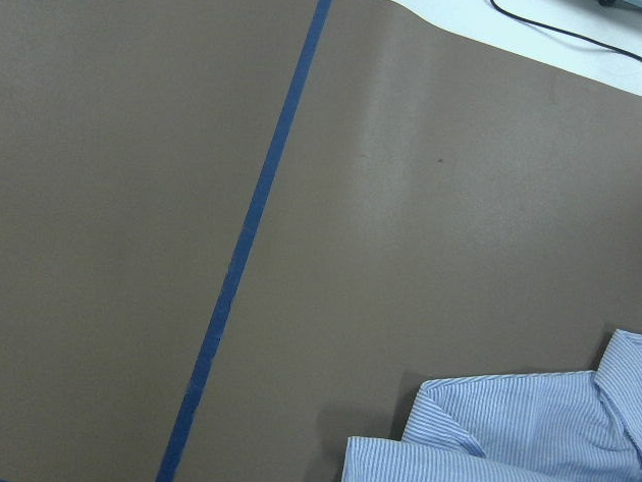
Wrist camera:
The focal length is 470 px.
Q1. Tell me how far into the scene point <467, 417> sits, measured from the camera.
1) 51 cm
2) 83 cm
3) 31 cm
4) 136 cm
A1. 3) 31 cm

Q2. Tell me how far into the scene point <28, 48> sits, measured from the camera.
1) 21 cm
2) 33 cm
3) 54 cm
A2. 2) 33 cm

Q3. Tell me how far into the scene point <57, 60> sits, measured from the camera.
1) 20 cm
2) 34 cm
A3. 2) 34 cm

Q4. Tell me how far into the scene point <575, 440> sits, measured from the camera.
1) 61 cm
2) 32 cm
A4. 2) 32 cm

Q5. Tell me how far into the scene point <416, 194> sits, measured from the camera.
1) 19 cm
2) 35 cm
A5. 2) 35 cm

